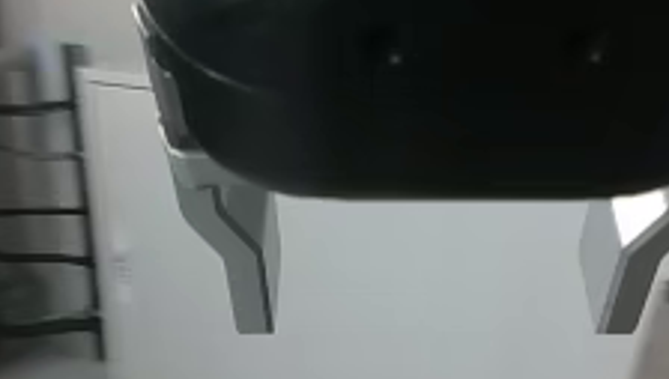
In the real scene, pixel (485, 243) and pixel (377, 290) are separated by 0.2 metres, point to point.
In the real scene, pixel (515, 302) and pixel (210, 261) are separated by 0.5 metres, point to point.
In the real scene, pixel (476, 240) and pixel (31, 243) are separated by 1.1 metres, point to point.
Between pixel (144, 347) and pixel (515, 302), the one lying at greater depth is pixel (144, 347).
